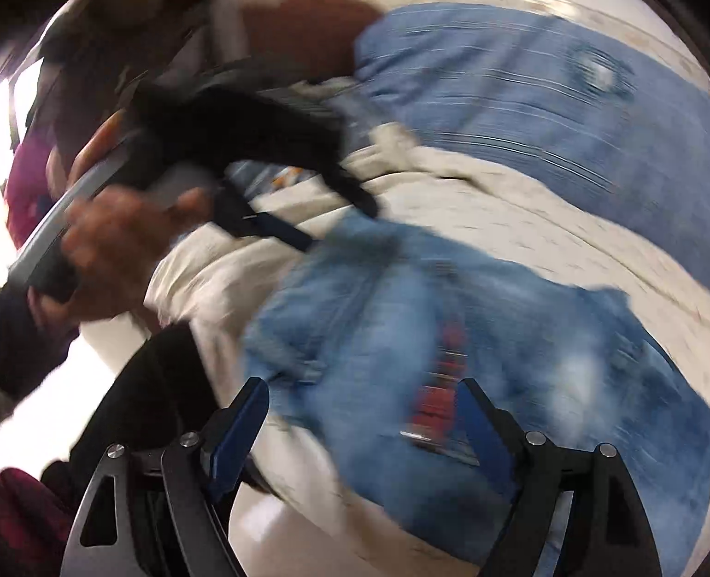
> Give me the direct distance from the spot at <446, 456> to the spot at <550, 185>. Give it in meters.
0.482 m
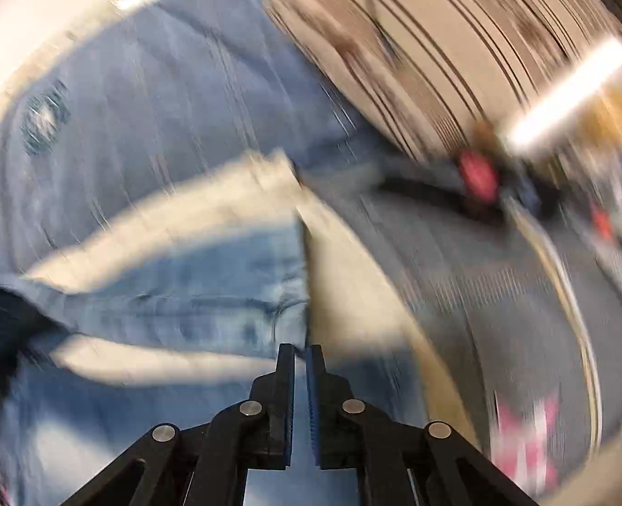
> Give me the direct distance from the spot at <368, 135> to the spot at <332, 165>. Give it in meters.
0.089 m
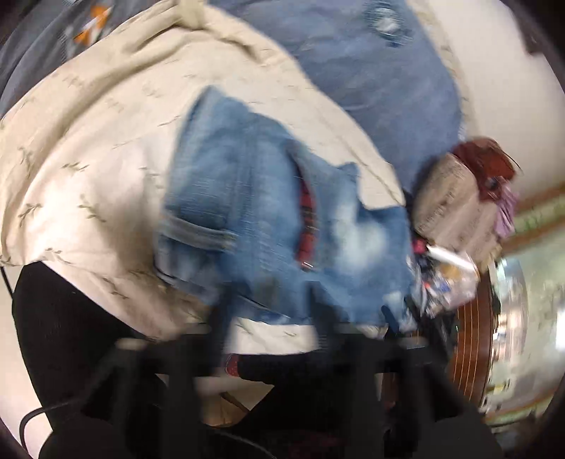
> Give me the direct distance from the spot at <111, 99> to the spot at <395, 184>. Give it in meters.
0.683 m
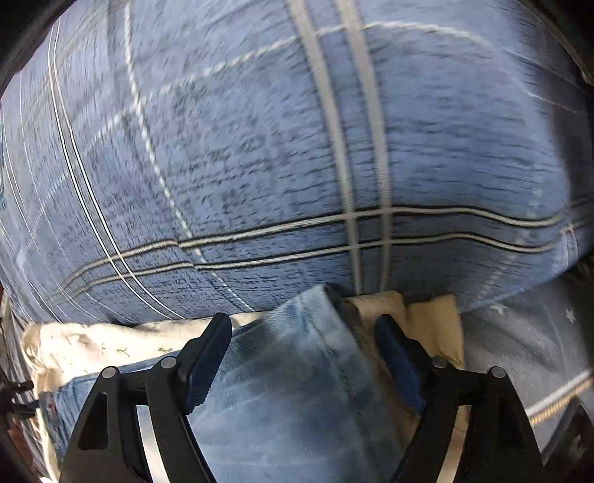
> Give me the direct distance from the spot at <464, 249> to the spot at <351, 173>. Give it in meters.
0.071 m
